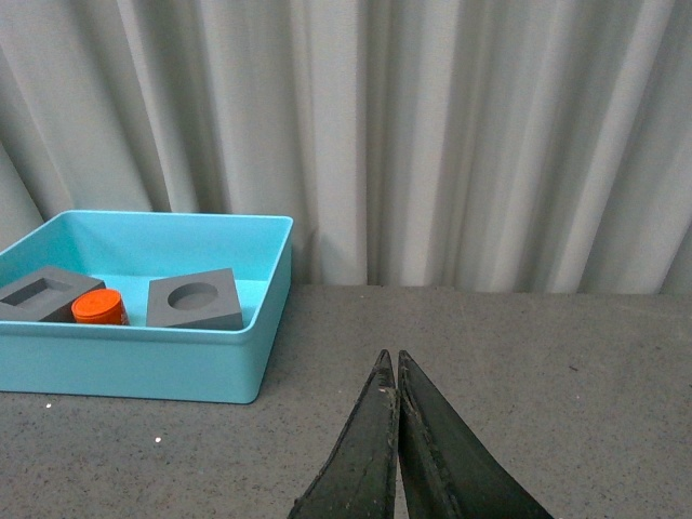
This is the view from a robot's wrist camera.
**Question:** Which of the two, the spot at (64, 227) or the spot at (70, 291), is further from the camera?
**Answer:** the spot at (64, 227)

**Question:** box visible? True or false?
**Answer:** true

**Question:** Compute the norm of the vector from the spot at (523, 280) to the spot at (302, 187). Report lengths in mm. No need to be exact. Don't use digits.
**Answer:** three hundred fifty-one millimetres

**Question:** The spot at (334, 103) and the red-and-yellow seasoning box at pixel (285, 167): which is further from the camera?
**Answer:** can't see any red-and-yellow seasoning box

